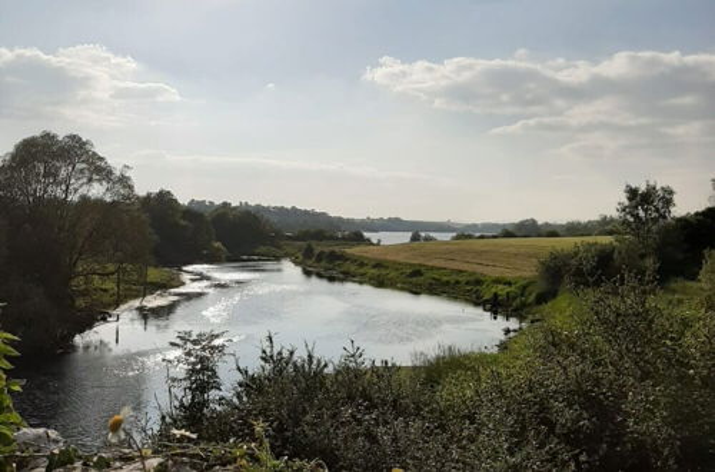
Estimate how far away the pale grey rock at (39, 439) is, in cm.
467.2
